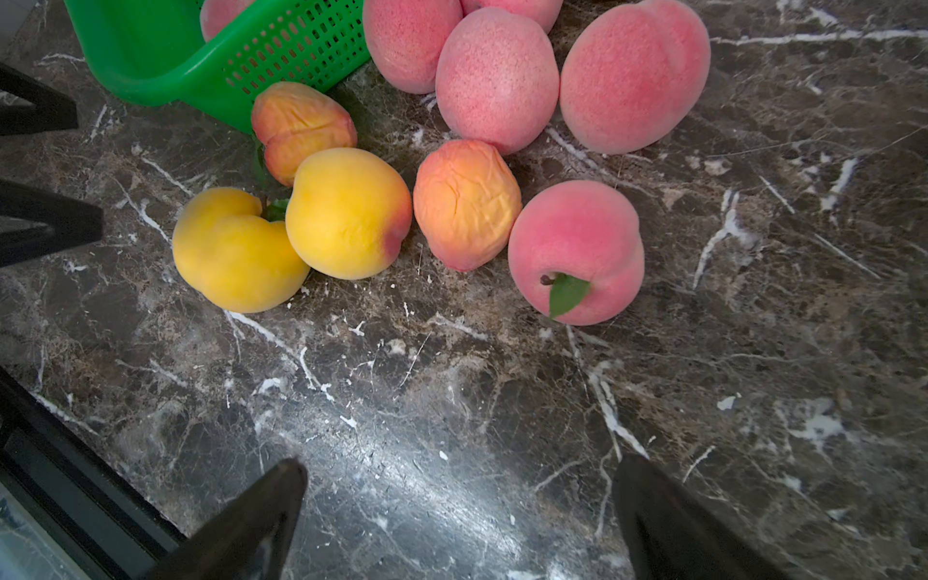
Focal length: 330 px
Q1. Counting pixel rows from the top of the image, which of the yellow peach at pixel 465,192 or the leaf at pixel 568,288 has the lower row index?
A1. The yellow peach.

Q2. With y measured downward from the top of the image, whose center has the higher y number, the leaf or the yellow peach at pixel 465,192?
A2. The leaf.

